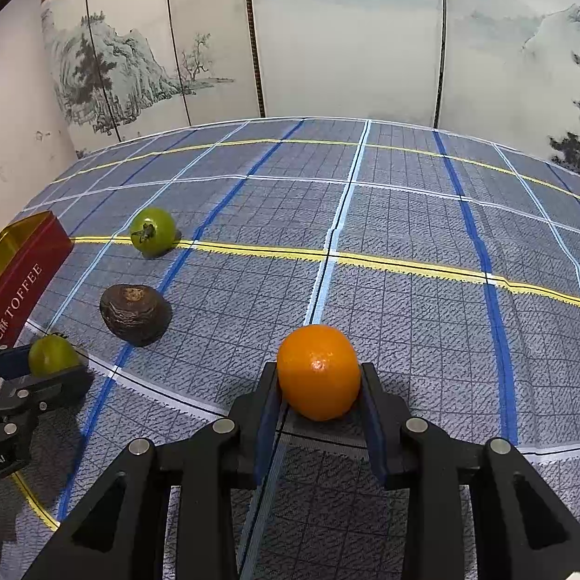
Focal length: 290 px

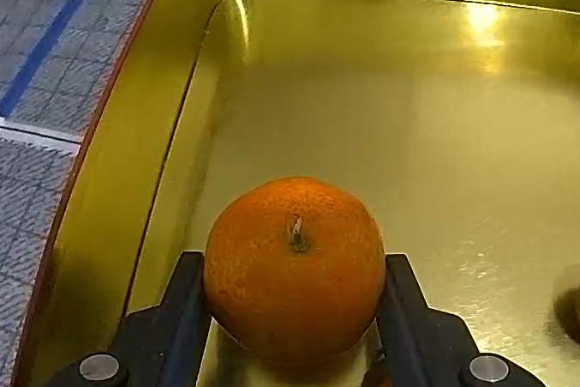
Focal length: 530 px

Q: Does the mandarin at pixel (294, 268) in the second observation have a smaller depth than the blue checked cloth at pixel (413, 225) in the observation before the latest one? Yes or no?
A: yes
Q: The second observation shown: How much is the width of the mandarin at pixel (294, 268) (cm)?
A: 3.9 centimeters
